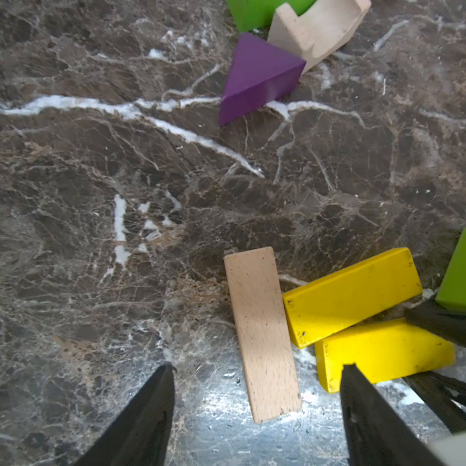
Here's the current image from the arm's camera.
Which direction, right or left, would you tug the scuffed yellow building block @ 332,303 to get it nearer the middle of the image?
a: right b: left
Answer: b
For someone facing the lens head-on, which arm, left or right, could reach the scuffed yellow building block @ 332,303 without crossing their body?
a: right b: left
Answer: b
